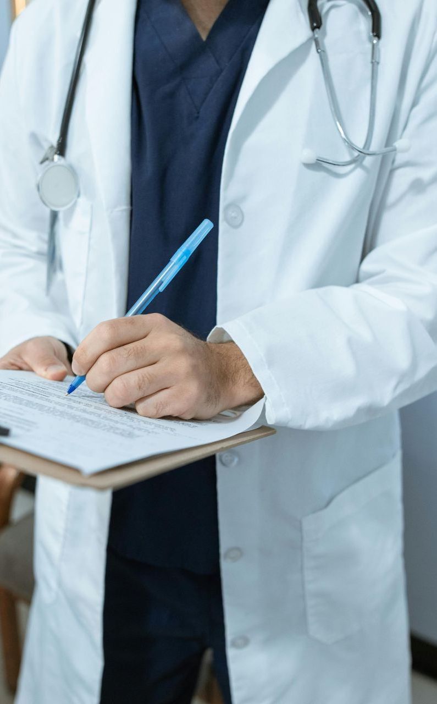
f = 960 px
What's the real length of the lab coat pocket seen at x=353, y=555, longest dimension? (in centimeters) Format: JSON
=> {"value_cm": 16.0}
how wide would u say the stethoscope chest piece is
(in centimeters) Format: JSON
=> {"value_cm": 4.3}
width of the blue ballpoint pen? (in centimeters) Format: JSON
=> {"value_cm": 0.9}
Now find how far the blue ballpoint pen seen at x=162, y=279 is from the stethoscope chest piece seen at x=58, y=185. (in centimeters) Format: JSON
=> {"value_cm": 16.3}
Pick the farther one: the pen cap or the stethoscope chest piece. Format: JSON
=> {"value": "stethoscope chest piece"}
